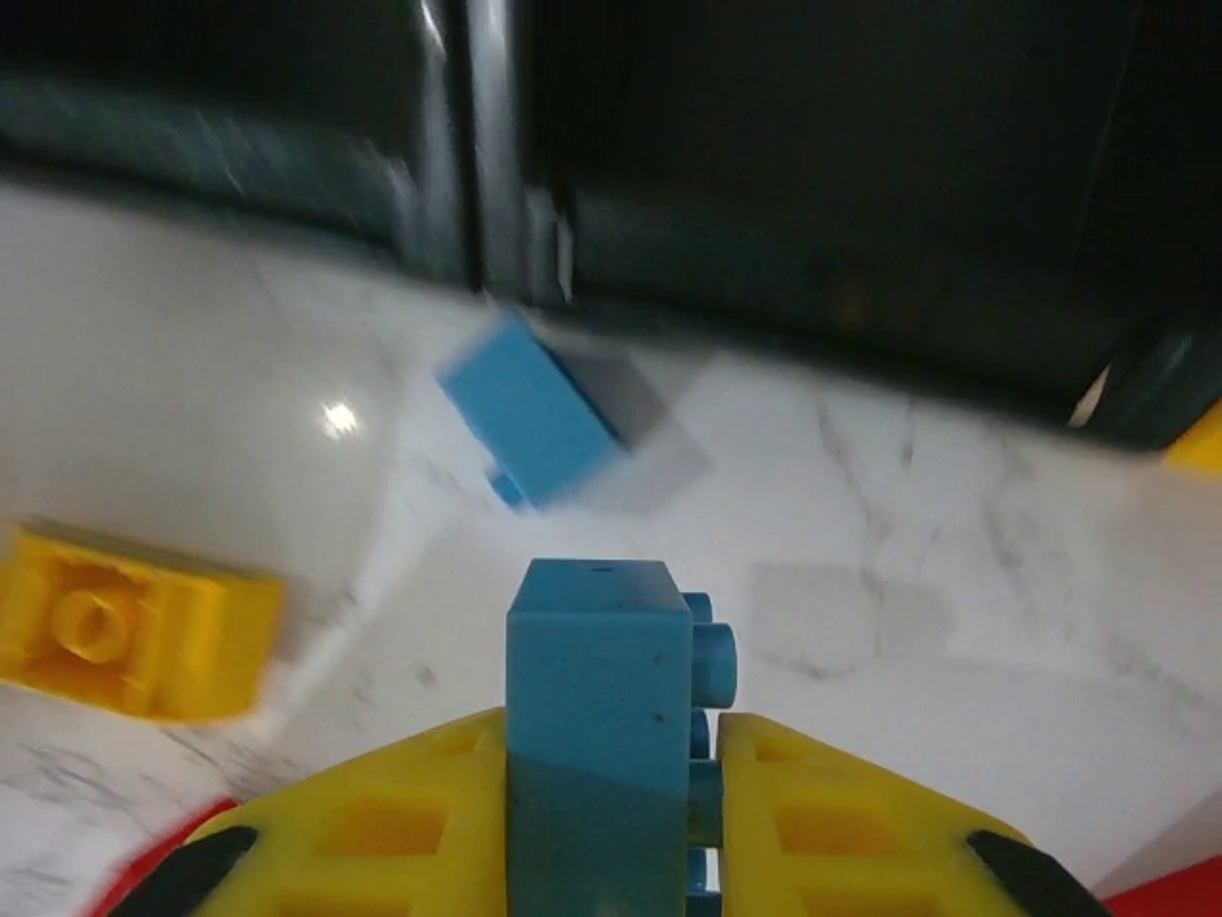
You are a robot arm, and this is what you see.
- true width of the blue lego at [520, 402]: 2.0 centimetres.
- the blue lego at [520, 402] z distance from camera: 13.6 centimetres.
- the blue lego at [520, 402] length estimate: 3.1 centimetres.
